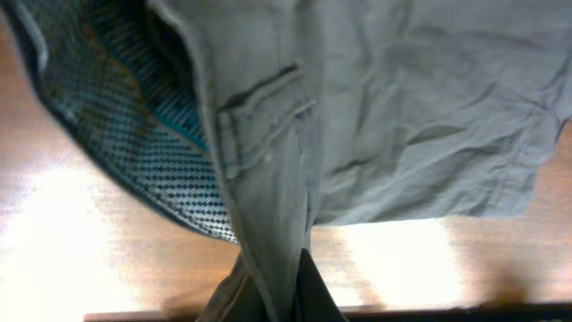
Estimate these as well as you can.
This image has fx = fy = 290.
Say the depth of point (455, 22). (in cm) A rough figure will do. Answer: 28 cm.
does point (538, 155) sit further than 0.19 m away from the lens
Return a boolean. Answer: True
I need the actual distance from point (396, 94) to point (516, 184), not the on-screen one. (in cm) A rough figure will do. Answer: 21 cm.
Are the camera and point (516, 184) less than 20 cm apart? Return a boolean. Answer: False
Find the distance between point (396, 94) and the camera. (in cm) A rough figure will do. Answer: 30 cm.
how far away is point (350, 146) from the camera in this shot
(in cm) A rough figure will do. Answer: 31 cm.
